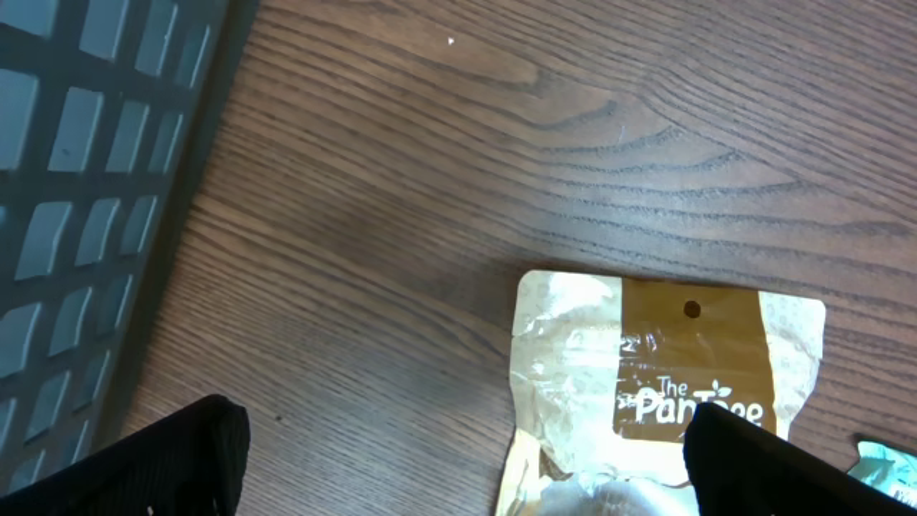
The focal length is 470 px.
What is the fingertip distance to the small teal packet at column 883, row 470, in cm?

25.7 cm

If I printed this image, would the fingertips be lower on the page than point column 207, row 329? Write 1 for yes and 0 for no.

1

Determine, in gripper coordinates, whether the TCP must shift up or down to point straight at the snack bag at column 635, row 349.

down

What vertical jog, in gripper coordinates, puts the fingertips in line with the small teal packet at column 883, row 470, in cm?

down by 12.1 cm

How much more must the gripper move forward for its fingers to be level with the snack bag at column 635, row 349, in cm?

8.5 cm

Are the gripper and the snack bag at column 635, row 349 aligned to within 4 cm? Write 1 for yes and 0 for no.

0

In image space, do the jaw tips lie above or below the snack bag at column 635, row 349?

below

